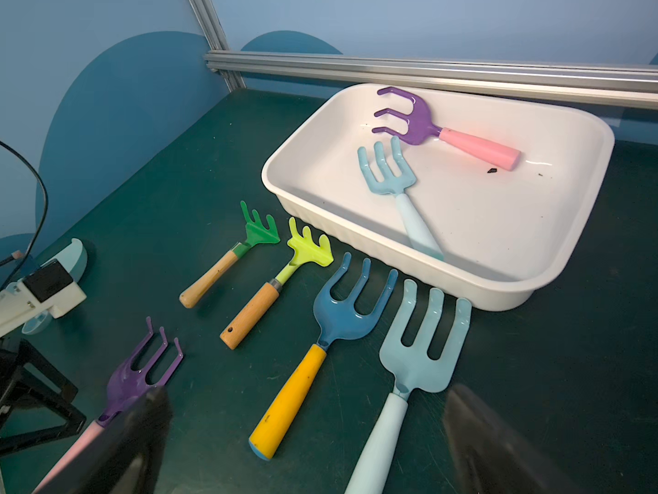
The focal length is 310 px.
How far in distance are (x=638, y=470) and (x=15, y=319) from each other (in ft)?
1.65

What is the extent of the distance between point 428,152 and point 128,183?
63.1cm

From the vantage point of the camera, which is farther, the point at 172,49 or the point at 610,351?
the point at 172,49

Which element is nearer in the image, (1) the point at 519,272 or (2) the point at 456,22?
(1) the point at 519,272

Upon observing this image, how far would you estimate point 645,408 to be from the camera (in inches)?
10.69

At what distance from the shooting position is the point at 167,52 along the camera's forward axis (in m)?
0.70

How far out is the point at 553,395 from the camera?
0.29 meters

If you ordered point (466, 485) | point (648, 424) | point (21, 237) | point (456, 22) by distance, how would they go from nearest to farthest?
point (466, 485)
point (648, 424)
point (456, 22)
point (21, 237)

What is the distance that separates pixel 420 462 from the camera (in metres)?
0.27

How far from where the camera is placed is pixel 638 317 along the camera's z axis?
0.31m

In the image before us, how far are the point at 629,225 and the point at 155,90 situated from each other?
87.6cm

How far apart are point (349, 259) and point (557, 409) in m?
0.23

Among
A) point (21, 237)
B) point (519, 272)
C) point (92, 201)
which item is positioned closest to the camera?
point (519, 272)

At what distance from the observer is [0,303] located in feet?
0.81

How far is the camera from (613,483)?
24.9cm

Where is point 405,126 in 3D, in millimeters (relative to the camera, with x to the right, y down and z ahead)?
(120, -182, 511)

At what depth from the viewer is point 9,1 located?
0.47m

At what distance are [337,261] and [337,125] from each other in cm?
24.5

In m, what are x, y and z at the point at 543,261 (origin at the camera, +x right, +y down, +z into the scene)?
(0.219, 0.014, 0.346)

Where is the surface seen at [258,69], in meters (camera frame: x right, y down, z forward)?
(-0.170, -0.392, 0.708)

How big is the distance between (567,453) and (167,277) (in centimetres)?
48.5

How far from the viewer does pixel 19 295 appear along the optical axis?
253 millimetres
